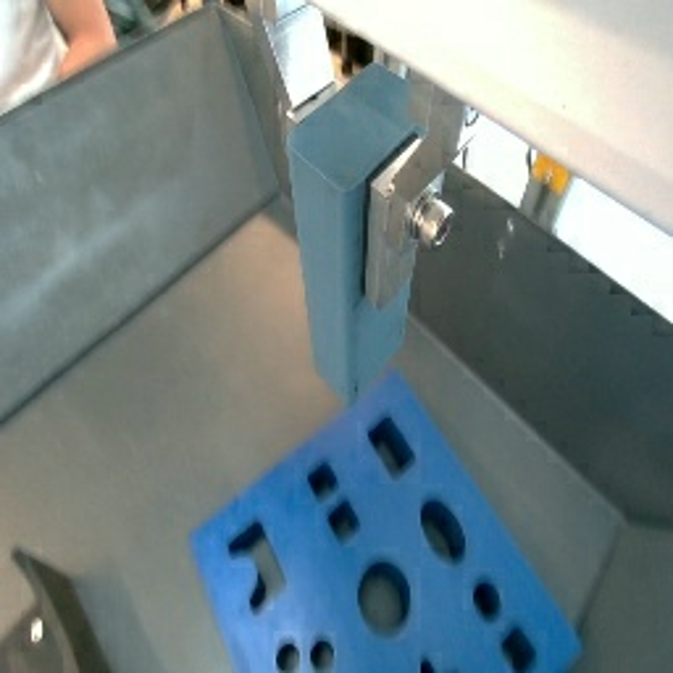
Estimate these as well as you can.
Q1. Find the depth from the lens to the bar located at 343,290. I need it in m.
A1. Roughly 0.138 m from the viewpoint.

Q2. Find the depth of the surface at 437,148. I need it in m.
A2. Roughly 0.104 m from the viewpoint.

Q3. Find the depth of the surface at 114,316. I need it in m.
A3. Roughly 0.503 m from the viewpoint.

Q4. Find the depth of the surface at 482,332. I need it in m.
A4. Roughly 0.446 m from the viewpoint.

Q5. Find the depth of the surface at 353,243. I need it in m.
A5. Roughly 0.125 m from the viewpoint.

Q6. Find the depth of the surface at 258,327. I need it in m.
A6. Roughly 0.505 m from the viewpoint.

